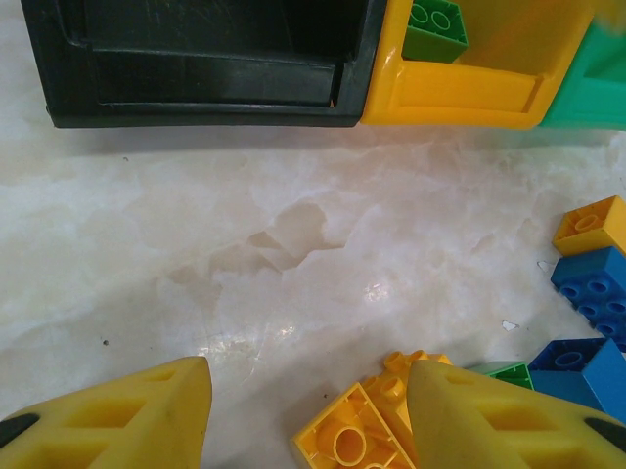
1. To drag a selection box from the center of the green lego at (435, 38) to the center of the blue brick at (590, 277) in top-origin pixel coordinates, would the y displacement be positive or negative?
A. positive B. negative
A. positive
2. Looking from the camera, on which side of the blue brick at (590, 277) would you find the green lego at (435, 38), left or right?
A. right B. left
B. left
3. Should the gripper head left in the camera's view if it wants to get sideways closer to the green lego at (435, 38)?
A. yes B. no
B. no
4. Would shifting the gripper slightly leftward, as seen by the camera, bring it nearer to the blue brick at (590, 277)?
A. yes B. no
B. no
